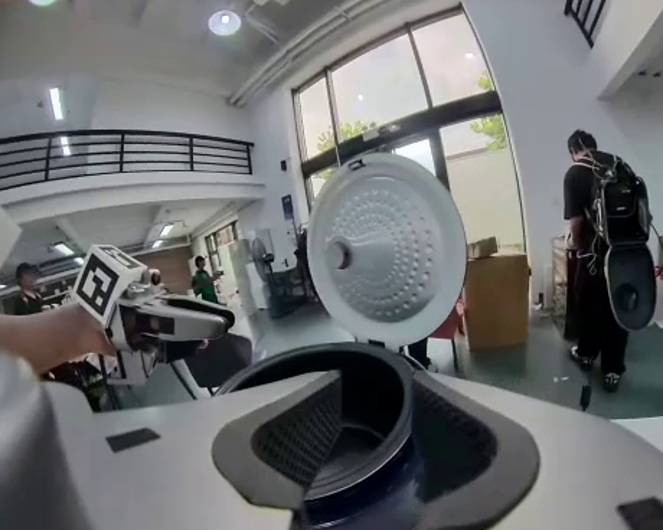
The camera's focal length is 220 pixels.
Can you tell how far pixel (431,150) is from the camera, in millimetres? 2579 millimetres
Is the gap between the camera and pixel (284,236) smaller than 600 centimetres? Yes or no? yes
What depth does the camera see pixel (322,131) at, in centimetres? 368 centimetres
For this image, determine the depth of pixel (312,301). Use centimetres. 412 centimetres
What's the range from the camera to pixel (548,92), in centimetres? 126 centimetres
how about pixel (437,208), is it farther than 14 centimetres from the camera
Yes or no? yes
